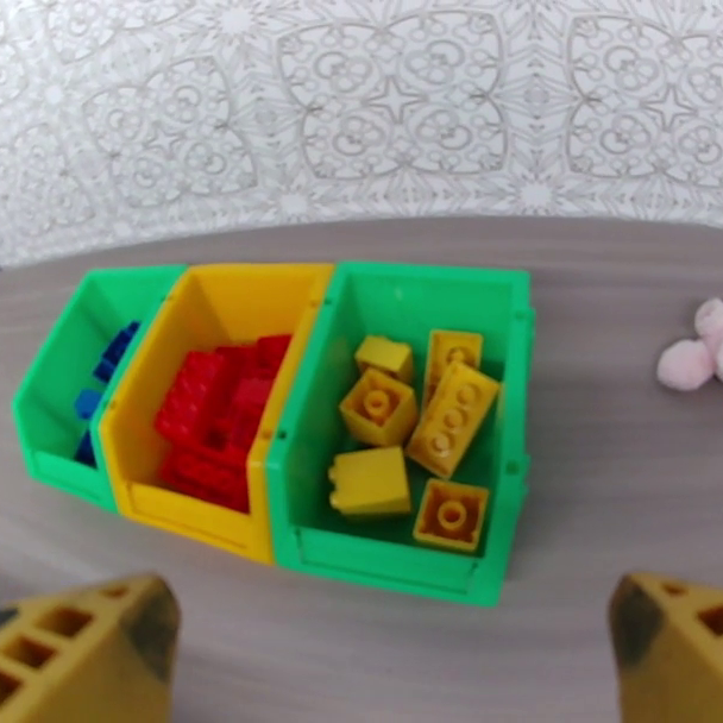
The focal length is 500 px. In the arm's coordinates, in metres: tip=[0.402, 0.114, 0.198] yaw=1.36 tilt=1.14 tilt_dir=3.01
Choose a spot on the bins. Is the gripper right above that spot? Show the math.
Bins: pixel (403, 569)
Where the gripper would land: (461, 661)
Offset right in the picture ≈ -0.025 m
Offset up in the picture ≈ 0.048 m
Picture right, in the arm's axes = (cos(yaw), sin(yaw)) = (cos(1.36), sin(1.36)) = (0.209, 0.978)
Picture up, in the arm's axes = (-sin(yaw), cos(yaw)) = (-0.978, 0.209)
Move = offset right * picture right + offset up * picture up = -0.025 * (0.209, 0.978) + 0.048 * (-0.978, 0.209) = (-0.052, -0.014) m
New position = tip + move = (0.402, 0.114) + (-0.052, -0.014) = (0.350, 0.100) m
Length of the move = sqrt((-0.052)^2 + (-0.014)^2) = 0.054 m
Lined up (within 0.02 m)? 0.054 >= 0.02, so no
